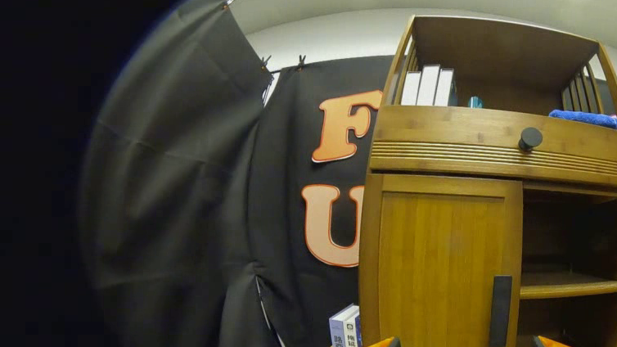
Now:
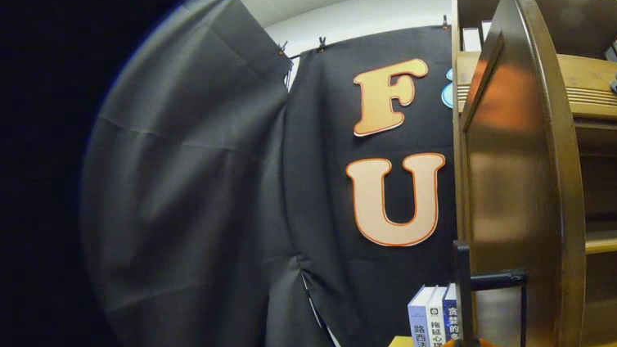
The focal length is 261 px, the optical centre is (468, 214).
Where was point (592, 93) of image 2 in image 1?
[496, 151]
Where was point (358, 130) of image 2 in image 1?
[315, 156]
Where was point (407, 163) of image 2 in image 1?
[352, 193]
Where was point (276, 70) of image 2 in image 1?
[256, 85]
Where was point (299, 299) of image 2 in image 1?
[251, 300]
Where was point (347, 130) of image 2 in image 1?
[307, 154]
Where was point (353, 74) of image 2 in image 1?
[321, 99]
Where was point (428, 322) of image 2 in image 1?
[345, 335]
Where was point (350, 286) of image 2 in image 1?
[297, 295]
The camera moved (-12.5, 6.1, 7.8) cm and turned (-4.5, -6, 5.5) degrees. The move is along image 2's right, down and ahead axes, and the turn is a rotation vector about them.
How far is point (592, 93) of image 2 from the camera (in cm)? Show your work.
Match in image 1: (496, 151)
Lens distortion: too large to triangulate
Estimated depth: about 36.2 cm
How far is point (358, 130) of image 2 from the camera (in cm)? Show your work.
Match in image 1: (315, 156)
Lens distortion: too large to triangulate
Estimated depth: about 79.6 cm
